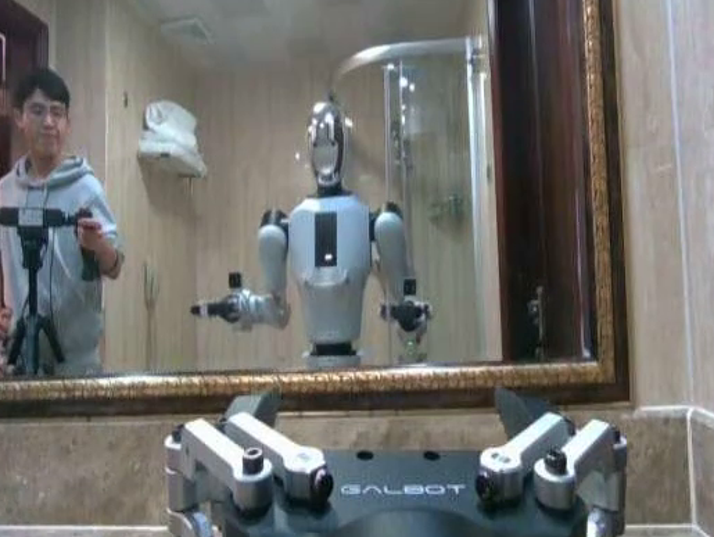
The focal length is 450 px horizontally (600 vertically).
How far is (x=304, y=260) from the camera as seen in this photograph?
149.0 centimetres

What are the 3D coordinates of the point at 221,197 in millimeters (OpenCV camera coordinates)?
(-942, -371, 3145)

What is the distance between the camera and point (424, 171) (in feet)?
9.189

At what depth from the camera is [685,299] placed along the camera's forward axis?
639 mm

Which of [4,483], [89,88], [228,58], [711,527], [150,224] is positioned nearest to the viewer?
[711,527]

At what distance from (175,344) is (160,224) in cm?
58.3

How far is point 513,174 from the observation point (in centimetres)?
172.2

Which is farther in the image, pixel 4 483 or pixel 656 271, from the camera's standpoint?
pixel 4 483

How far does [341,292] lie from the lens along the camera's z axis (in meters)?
1.475

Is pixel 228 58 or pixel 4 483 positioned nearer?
pixel 4 483

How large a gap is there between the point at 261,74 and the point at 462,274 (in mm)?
1732

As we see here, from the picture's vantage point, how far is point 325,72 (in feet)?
9.954

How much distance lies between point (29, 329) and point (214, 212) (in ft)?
5.408

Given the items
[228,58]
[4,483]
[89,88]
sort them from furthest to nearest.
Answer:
[228,58], [89,88], [4,483]

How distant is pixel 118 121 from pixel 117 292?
0.666 m

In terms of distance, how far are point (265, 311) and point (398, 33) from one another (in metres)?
1.899

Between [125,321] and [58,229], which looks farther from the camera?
[125,321]

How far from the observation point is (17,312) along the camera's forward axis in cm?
158.7

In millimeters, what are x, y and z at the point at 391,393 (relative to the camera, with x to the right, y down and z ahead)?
(52, 138, 671)

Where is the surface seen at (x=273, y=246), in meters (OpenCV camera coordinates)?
(-0.277, -0.057, 1.517)

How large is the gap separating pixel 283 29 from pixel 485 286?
1724 millimetres

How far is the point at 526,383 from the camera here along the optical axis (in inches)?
25.37

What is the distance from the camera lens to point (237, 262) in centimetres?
277.8
